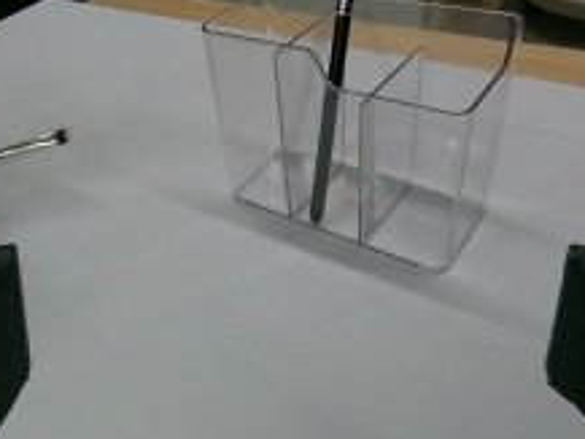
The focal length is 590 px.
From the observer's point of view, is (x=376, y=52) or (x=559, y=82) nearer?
(x=376, y=52)

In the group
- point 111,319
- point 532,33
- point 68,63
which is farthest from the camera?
point 532,33

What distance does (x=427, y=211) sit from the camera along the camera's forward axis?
26.0 cm

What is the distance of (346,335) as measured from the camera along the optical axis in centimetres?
25.5

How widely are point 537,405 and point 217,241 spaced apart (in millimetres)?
165

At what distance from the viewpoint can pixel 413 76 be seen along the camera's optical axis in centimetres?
28.1

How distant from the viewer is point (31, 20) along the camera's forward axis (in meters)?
0.60

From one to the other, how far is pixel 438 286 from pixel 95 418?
0.16 m

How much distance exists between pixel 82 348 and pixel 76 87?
278mm

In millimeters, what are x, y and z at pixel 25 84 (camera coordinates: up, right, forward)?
(114, -225, 476)

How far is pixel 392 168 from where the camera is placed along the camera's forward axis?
255 mm

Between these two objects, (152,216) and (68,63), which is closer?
(152,216)

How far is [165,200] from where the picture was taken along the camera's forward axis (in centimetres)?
33.8

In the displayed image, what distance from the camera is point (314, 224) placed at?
306 mm

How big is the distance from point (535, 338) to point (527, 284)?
3.0cm

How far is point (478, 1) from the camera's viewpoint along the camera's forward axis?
173.8 cm

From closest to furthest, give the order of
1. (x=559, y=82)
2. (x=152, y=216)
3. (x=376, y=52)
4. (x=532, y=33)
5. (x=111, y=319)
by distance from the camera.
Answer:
(x=111, y=319)
(x=376, y=52)
(x=152, y=216)
(x=559, y=82)
(x=532, y=33)

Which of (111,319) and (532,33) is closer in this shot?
(111,319)

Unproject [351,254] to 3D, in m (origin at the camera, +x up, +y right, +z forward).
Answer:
(-0.017, 0.028, 0.293)

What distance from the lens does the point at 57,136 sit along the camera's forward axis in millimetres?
372

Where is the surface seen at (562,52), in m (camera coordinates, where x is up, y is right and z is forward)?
(0.128, 0.205, 0.474)

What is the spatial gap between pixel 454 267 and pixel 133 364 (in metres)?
0.15

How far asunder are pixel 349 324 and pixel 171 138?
0.648ft
